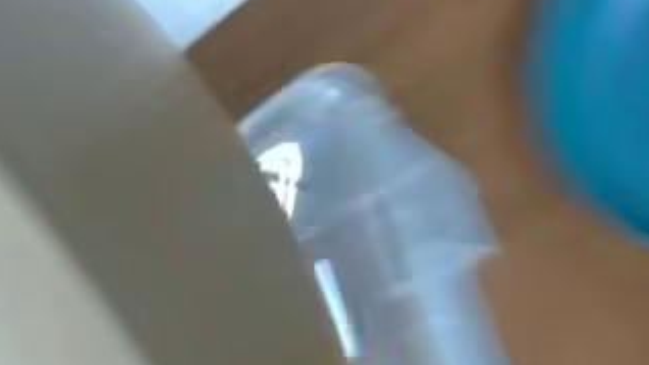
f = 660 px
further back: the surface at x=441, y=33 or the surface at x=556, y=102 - The surface at x=441, y=33.
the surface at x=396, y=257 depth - 43.3 cm.
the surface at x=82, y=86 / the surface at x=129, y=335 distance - 2.5 cm.
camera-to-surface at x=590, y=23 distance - 38.1 cm.
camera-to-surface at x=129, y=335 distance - 5.4 cm.
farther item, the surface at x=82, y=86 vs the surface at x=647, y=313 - The surface at x=647, y=313.
